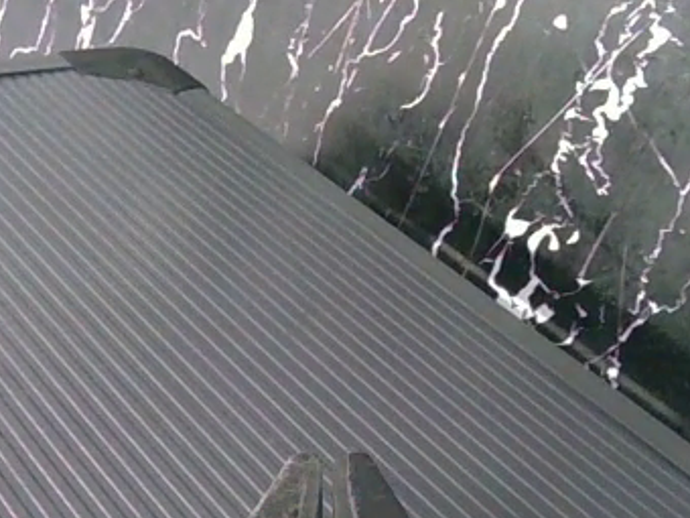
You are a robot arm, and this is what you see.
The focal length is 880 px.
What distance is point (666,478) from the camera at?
22.8 centimetres.

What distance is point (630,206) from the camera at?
30.6 centimetres.

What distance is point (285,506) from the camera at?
11.1 centimetres.

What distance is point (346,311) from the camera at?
25.3 centimetres.

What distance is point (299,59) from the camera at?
40.6 centimetres.

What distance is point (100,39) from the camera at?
50.8 centimetres.

